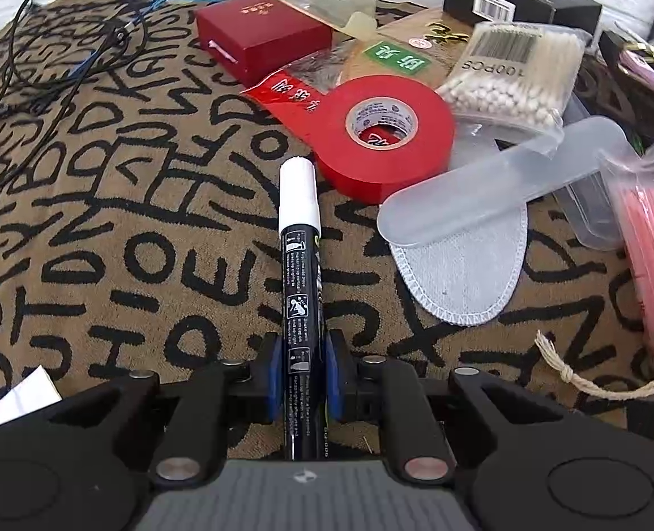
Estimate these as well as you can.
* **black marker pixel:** [299, 242]
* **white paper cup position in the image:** not in frame
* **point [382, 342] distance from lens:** 16 cm
